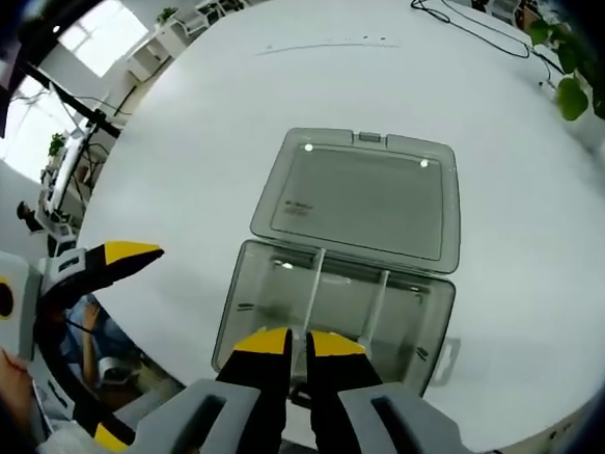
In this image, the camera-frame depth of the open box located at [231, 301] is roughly 6.1in.
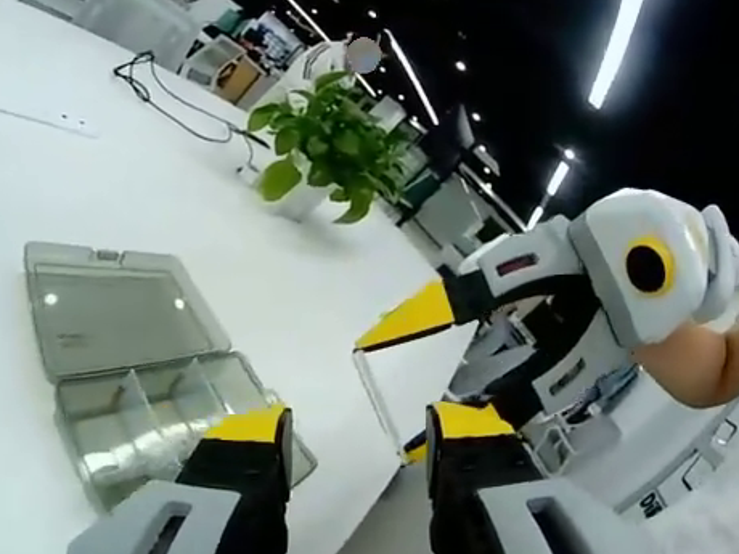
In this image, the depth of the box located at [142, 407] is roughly 6.2in.
